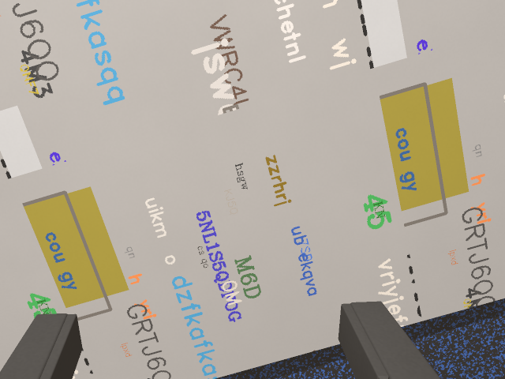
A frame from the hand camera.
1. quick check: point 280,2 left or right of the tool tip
right
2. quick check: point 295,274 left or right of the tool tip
right
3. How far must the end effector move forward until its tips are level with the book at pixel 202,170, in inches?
2.4 in
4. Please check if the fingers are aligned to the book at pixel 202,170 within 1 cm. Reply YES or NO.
NO
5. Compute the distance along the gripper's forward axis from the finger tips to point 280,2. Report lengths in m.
0.067 m
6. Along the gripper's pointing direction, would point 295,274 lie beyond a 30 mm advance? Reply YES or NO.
YES
